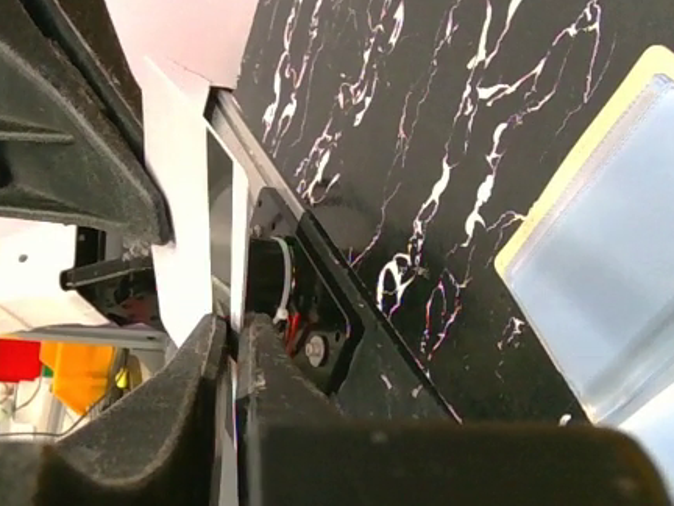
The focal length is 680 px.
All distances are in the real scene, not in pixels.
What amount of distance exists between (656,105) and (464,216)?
105 millimetres

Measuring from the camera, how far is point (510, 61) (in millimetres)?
306

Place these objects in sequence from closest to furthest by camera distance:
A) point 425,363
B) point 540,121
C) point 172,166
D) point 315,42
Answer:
point 172,166, point 540,121, point 425,363, point 315,42

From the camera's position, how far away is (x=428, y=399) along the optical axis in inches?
13.05

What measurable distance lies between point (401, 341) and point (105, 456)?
0.300 meters

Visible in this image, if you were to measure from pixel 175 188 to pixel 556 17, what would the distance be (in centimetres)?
20.0

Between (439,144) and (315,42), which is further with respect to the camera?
(315,42)

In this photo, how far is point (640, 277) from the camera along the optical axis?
22.6 cm

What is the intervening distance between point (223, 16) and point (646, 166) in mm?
525

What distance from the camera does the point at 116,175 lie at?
0.524ft

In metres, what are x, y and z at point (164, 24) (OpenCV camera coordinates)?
(-0.169, -0.224, 0.645)

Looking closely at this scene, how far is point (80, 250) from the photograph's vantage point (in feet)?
1.304

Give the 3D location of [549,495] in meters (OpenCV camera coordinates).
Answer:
(0.010, 0.011, 0.033)

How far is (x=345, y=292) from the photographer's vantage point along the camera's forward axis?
1.381 feet

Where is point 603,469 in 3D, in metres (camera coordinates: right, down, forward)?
(0.013, 0.010, 0.034)

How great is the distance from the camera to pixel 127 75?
16.4 cm

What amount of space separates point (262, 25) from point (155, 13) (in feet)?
0.361

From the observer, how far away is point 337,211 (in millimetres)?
435

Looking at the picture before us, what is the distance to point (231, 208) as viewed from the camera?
0.140 metres

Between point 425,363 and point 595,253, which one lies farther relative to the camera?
point 425,363

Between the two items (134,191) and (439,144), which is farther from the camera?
(439,144)

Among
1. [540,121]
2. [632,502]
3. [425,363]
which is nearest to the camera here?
[632,502]

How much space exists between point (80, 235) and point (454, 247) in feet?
0.745
